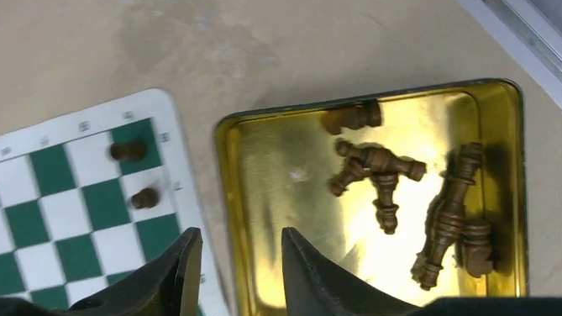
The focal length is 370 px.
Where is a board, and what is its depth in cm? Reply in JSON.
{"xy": [34, 185], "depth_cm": 29.4}
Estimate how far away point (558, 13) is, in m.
0.240
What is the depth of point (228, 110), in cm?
26.4
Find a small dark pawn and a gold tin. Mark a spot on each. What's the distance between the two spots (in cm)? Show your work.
Small dark pawn: pixel (145, 199), depth ≈ 26.8 cm
Gold tin: pixel (279, 160), depth ≈ 26.2 cm
Offset in the image plane ≈ 10.1 cm
Depth offset = 26.8 − 26.2 = 0.6 cm
Distance = √(offset in the image plane² + depth offset²) = √(10.1² + 0.6²) = 10.1 cm
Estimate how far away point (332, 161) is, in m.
0.257
